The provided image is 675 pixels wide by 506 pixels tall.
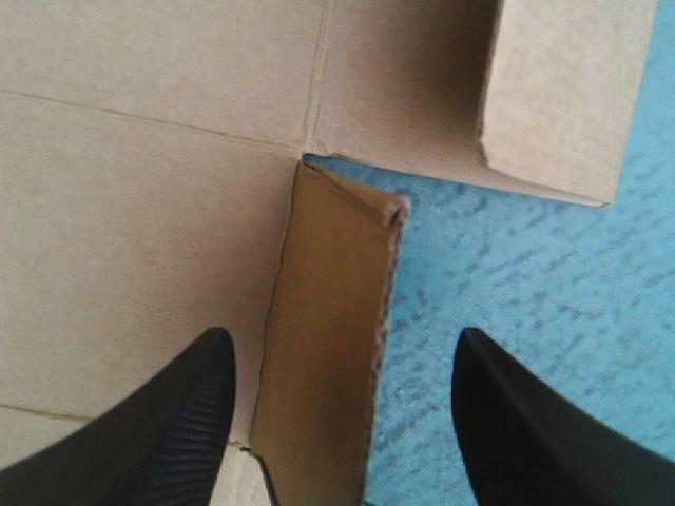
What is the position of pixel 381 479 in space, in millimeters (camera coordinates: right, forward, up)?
(15, 180, -86)

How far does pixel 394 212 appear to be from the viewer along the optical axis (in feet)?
0.291

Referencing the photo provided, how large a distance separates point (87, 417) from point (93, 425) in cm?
10.6

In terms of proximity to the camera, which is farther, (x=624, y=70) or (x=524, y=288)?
(x=524, y=288)

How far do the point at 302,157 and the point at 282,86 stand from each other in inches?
0.91

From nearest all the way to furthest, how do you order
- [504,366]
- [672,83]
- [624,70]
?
1. [504,366]
2. [624,70]
3. [672,83]

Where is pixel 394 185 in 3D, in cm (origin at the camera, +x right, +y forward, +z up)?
(1.9, 17.2, 1.4)

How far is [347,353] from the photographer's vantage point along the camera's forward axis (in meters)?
0.100

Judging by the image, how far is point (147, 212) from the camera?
0.166 meters

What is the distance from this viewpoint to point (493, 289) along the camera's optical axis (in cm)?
17.6

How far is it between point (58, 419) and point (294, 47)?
141 mm

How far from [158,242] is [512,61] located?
0.118 meters

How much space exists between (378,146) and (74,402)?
0.128 meters

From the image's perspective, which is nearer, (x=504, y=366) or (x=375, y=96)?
(x=504, y=366)

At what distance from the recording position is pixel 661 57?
174 millimetres

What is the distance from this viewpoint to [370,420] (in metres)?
0.088

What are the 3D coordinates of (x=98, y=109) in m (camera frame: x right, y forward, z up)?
(-0.073, 0.162, 0.037)

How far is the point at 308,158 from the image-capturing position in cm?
16.8

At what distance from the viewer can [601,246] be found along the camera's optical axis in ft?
0.583

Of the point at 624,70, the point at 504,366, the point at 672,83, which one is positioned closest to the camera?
the point at 504,366

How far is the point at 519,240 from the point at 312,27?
0.318 feet

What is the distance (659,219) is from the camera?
0.178m

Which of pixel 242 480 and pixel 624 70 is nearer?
pixel 624 70
